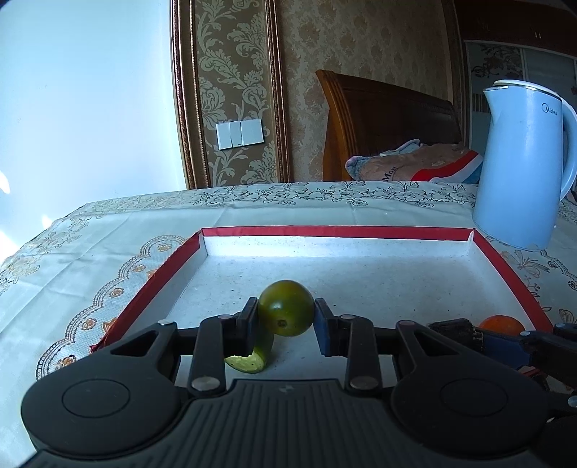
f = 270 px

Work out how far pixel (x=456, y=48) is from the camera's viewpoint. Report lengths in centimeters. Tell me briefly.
Approximately 186.8cm.
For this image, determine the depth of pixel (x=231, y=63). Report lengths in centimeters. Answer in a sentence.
I'd estimate 76.1cm.
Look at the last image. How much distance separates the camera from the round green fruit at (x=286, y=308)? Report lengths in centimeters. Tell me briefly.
Maybe 13.8cm.
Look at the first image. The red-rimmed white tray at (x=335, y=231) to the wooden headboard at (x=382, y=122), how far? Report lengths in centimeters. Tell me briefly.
About 122.5cm, straight-line.
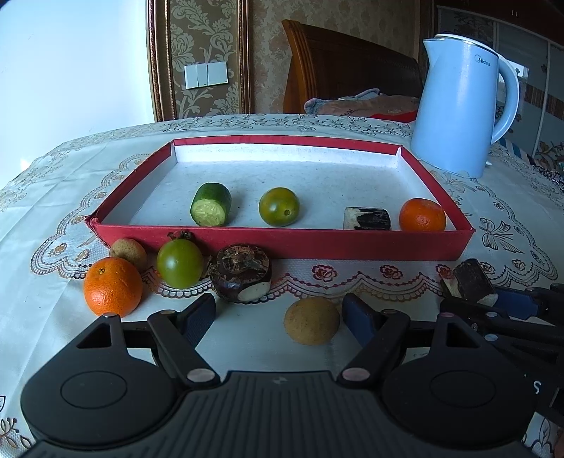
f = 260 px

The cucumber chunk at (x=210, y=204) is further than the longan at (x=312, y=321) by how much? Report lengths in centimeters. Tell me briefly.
7.6cm farther.
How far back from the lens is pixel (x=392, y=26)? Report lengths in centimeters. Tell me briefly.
Maybe 149.9cm.
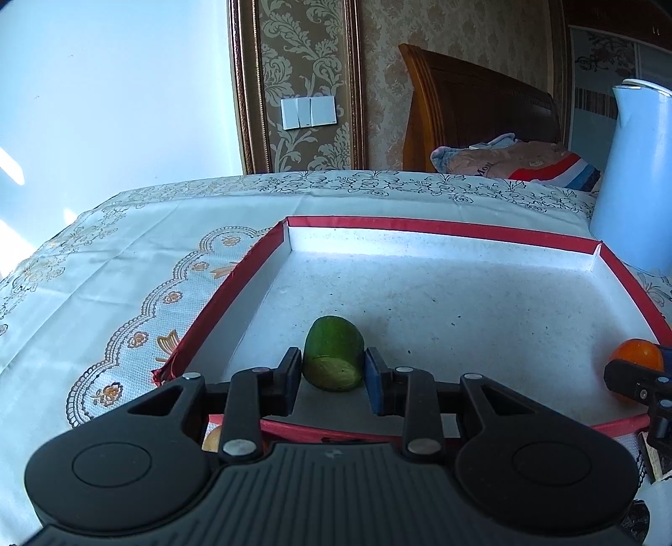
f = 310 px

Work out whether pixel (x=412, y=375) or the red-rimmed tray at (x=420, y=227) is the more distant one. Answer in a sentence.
My answer is the red-rimmed tray at (x=420, y=227).
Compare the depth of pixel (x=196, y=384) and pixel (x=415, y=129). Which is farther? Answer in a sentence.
Pixel (x=415, y=129) is further away.
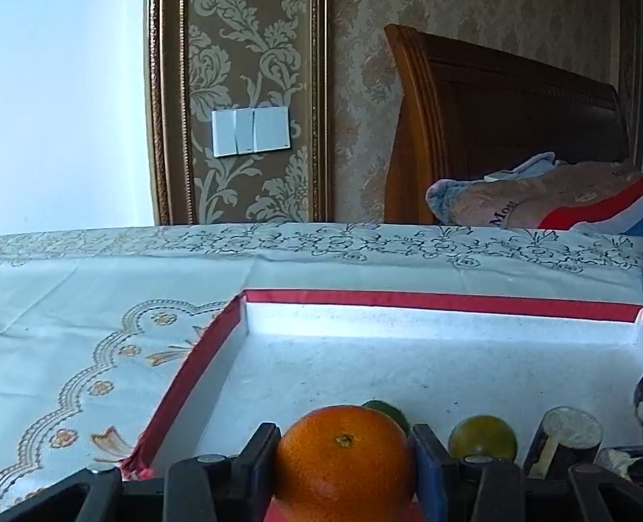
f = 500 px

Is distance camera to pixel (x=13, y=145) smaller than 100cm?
Yes.
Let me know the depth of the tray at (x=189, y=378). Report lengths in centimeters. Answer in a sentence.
The tray at (x=189, y=378) sits about 27.3cm away.
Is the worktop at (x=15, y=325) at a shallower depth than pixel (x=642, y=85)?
Yes.
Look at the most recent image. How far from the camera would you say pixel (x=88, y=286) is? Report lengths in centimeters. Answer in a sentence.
I'd say 46.7cm.
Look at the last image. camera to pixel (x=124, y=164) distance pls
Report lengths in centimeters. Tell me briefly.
85.6cm.
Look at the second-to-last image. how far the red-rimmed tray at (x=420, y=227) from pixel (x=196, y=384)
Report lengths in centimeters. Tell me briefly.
approx 22.5cm
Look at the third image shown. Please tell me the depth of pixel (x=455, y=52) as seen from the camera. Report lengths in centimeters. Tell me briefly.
Approximately 107.4cm.
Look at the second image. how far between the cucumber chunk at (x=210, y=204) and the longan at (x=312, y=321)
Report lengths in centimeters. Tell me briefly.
Close to 12.7cm.
